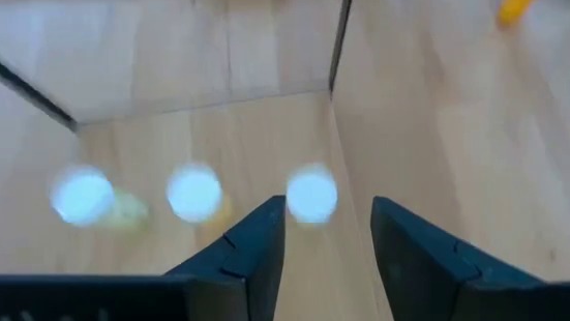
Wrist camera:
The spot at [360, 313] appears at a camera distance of 21.4 cm.
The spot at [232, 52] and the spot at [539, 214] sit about 31.8 cm from each other.
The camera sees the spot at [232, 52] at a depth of 33.8 cm.
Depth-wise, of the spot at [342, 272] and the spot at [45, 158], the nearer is the spot at [342, 272].
